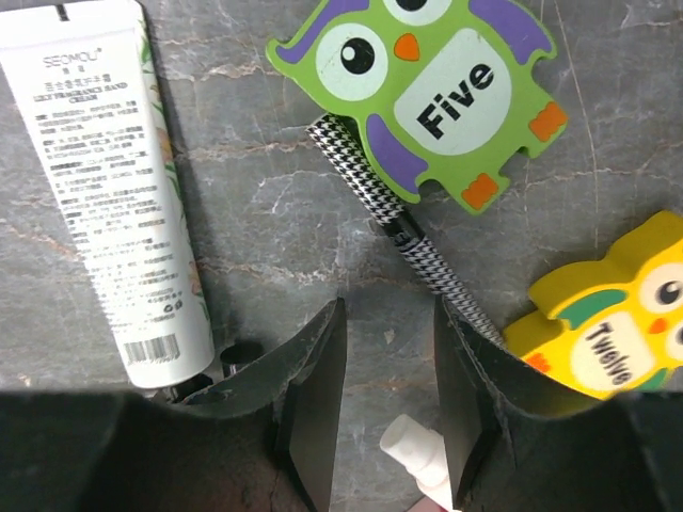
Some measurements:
Q: Of the white tube near <72, 48> or the checkered pencil near <332, 138>, which would a left-moving sweep hit last?
[A] the white tube [B] the checkered pencil
A: A
Q: Treating the picture as a map oriented with north at the top, which is further south: the checkered pencil near <332, 138> or the white tube near <72, 48>?
[A] the white tube [B] the checkered pencil
A: B
Q: If the picture were flipped upside down, would the white tube near <72, 48> be above the checkered pencil near <332, 138>?
[A] no [B] yes
A: A
